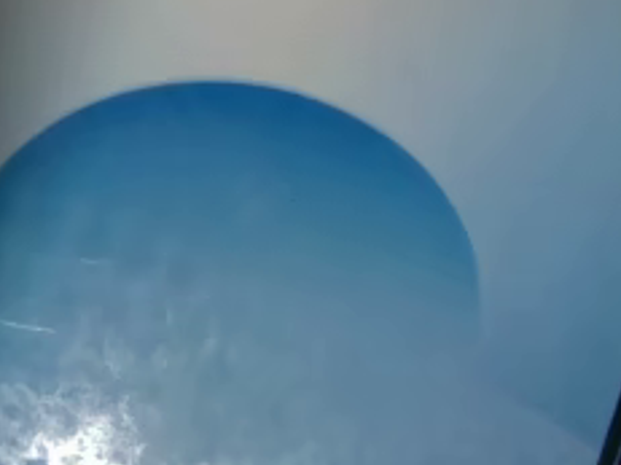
1. How far is the spot at pixel <404, 272> from me, looking through this camera?
6.5 centimeters
2. How far from the spot at pixel <444, 216> is the spot at pixel <404, 272>?
0.5 centimeters
3. Please estimate how far the spot at pixel <173, 404> lies from the spot at pixel <264, 219>.
1.8 centimeters
4. Quick one: depth of the spot at pixel <173, 404>?
7.0 centimeters
5. What depth would a depth sensor at the camera report for the spot at pixel <264, 219>?
6.3 centimeters
